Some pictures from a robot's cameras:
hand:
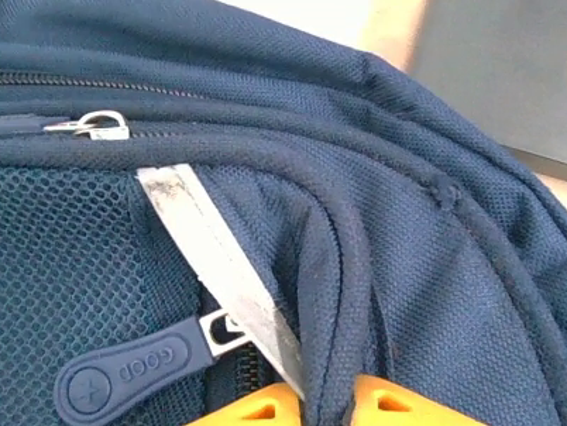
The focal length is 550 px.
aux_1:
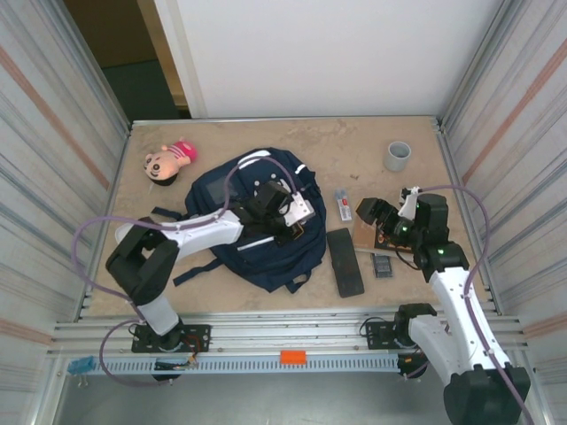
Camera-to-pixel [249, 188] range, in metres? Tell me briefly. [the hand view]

Roughly 0.102 m.

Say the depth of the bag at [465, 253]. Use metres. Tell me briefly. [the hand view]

Roughly 0.104 m from the viewpoint.

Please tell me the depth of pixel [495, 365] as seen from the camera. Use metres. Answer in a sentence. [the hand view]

That's 0.095 m.

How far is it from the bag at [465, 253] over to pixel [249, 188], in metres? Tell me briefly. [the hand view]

Somewhere around 0.043 m.

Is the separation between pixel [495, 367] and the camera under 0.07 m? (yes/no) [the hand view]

no

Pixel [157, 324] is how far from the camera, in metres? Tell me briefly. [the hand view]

Approximately 0.104 m.

